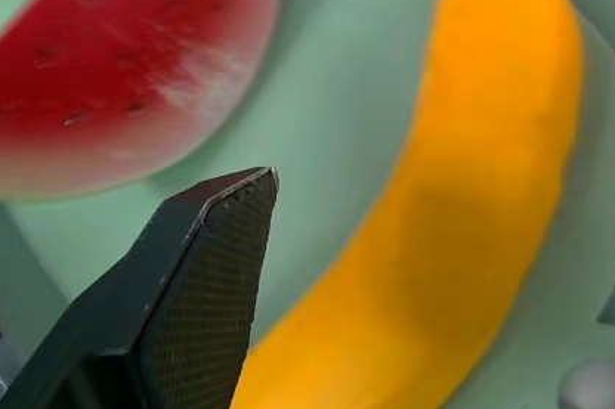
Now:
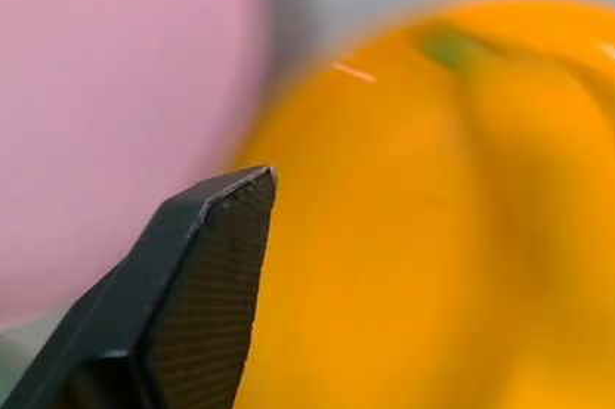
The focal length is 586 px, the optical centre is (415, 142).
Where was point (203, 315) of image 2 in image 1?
on the gripper
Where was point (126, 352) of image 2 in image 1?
on the gripper
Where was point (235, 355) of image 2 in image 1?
on the gripper
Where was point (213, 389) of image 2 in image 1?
on the gripper
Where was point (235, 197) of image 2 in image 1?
on the gripper
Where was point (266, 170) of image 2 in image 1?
on the gripper
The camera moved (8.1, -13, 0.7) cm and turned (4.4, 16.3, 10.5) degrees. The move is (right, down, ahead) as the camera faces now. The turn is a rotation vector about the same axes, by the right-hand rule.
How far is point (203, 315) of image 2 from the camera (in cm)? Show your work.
Match in image 1: it moves with the camera, so can't triangulate
Estimated depth ~ 7.0 cm
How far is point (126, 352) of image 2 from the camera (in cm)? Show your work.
Match in image 1: it moves with the camera, so can't triangulate
Estimated depth ~ 5.7 cm
